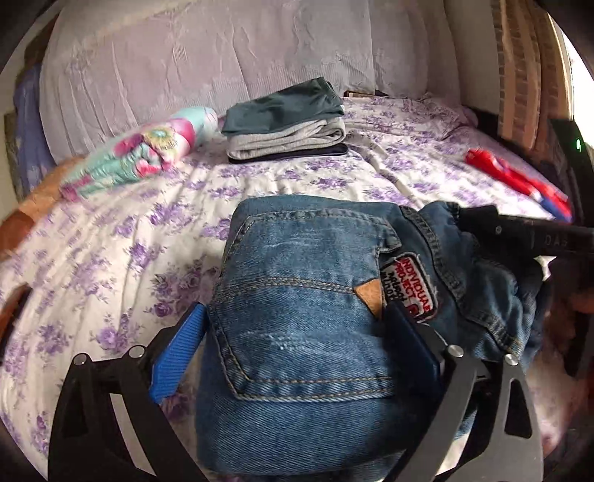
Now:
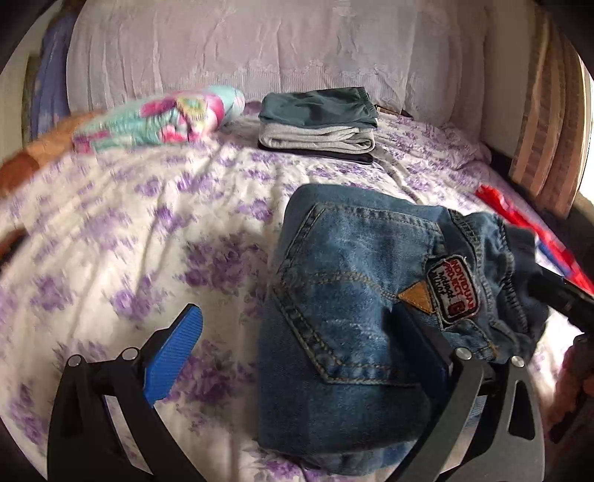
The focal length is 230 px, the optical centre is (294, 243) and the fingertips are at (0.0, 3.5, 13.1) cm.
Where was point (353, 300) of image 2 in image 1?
[267, 307]
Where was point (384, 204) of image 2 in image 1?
[322, 205]
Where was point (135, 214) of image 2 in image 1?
[113, 256]
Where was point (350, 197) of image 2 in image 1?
[283, 204]
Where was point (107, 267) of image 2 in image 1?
[91, 309]
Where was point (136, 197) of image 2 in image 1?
[113, 239]
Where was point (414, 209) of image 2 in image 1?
[357, 205]
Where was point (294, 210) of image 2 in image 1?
[233, 227]
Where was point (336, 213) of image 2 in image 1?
[266, 222]
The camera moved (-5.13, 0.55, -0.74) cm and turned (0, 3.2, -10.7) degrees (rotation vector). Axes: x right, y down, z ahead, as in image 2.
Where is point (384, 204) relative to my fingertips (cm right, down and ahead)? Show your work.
In image 1: (322, 205)
Lens distortion: too large to triangulate
Depth ≈ 15.0 cm
Right of the camera ≈ 6.3 cm
Down from the camera ≈ -2.7 cm
From the fingertips = (right, down, depth) - fingertips = (6.3, -2.7, 15.0) - (0.0, 3.5, 13.1) = (6.3, -6.2, 1.9) cm
Would the fingertips close on that exact spot? no
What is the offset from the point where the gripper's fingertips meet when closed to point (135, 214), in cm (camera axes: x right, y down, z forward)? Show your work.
In image 1: (113, 256)
Lens distortion: too large to triangulate
Depth ≈ 20.0 cm
Right of the camera ≈ -17.0 cm
Down from the camera ≈ -3.1 cm
From the fingertips = (right, down, depth) - fingertips = (-17.0, -3.1, 20.0) - (0.0, 3.5, 13.1) = (-17.0, -6.6, 6.9) cm
Would the fingertips close on that exact spot? no
